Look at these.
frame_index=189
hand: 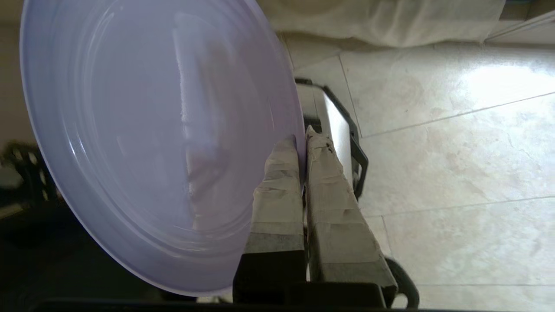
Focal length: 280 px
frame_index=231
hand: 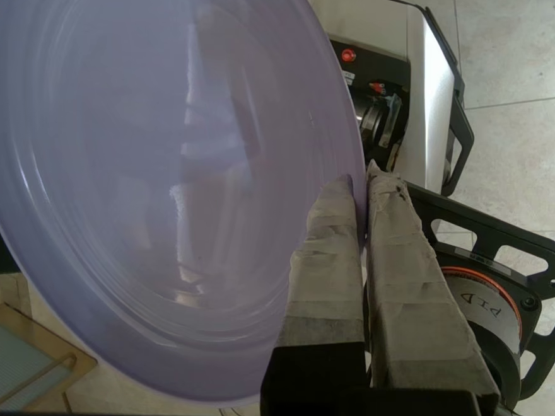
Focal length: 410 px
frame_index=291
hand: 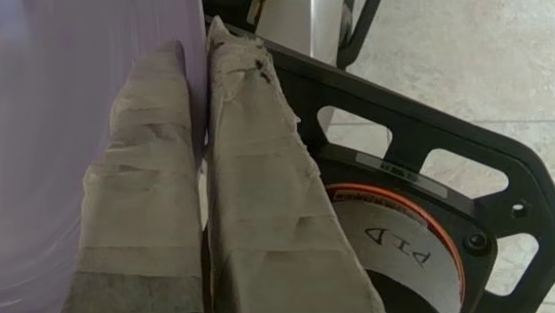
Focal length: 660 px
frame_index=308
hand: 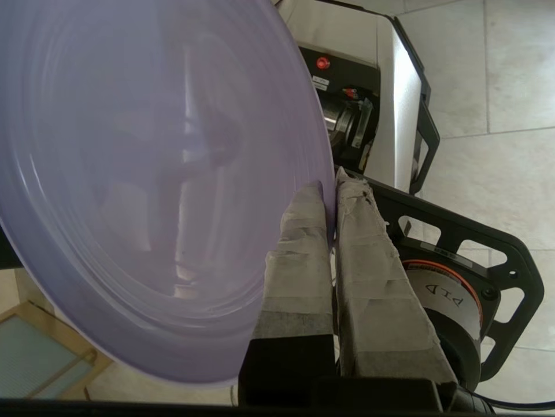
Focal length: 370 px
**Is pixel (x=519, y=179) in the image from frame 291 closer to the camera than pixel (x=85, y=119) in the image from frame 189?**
no

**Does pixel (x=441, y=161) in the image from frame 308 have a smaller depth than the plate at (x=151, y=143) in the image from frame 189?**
no

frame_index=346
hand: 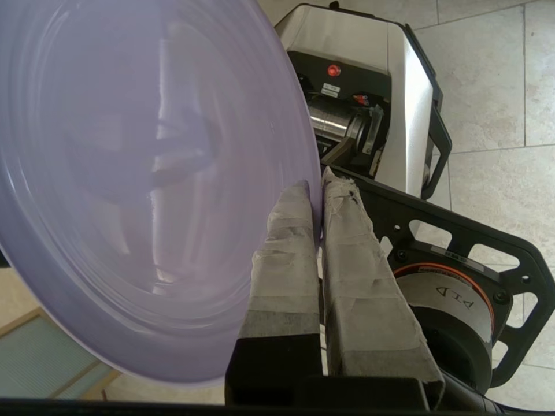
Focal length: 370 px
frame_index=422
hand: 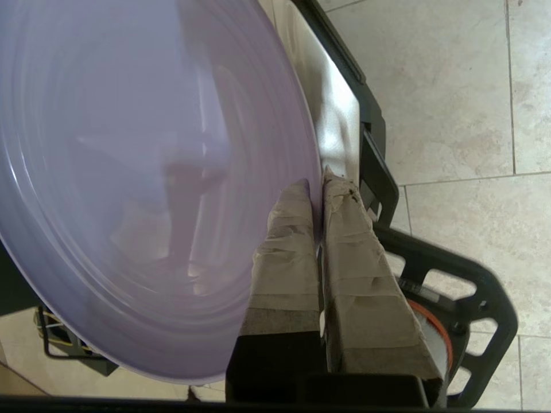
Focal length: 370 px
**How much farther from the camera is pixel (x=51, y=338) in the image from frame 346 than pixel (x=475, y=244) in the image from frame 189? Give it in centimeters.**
118.1 centimetres

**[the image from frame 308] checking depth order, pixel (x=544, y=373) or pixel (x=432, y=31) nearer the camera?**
pixel (x=432, y=31)

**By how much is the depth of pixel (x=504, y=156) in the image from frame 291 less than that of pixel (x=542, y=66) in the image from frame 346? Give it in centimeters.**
51.6 centimetres

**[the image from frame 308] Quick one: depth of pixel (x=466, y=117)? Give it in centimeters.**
94.3 centimetres

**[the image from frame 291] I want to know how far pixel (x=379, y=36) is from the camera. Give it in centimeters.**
109.3 centimetres

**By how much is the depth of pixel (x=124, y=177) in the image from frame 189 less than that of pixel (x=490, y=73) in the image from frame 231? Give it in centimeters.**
70.0 centimetres

